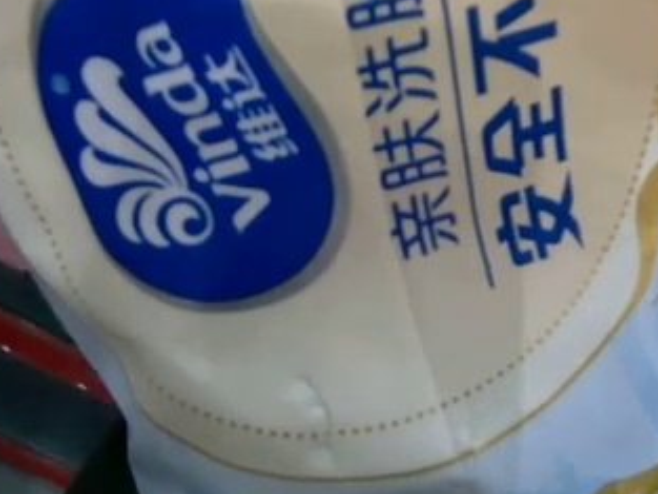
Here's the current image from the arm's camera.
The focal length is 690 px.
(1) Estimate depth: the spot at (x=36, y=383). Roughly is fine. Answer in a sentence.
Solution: The spot at (x=36, y=383) appears at a camera distance of 38 inches.
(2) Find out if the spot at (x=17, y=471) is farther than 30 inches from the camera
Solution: yes
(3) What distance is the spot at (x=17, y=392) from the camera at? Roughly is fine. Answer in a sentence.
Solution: From the lens, the spot at (x=17, y=392) is about 38 inches away.
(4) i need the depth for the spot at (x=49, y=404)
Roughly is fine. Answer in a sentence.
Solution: From the lens, the spot at (x=49, y=404) is about 38 inches away.
